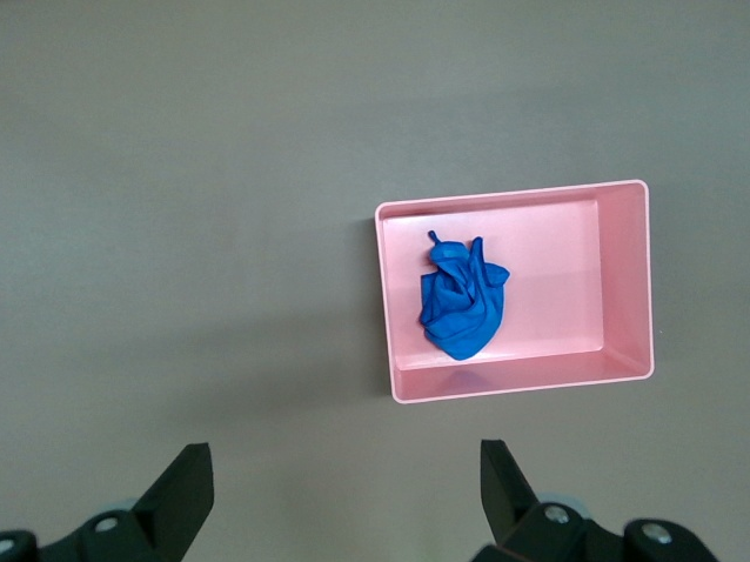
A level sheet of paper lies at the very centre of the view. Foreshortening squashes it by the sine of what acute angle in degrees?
84°
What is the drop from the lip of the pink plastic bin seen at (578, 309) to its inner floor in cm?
8.8 cm
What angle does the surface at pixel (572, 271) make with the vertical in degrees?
90°
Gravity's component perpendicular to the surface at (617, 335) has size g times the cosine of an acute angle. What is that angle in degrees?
84°
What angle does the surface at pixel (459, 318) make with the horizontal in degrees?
21°
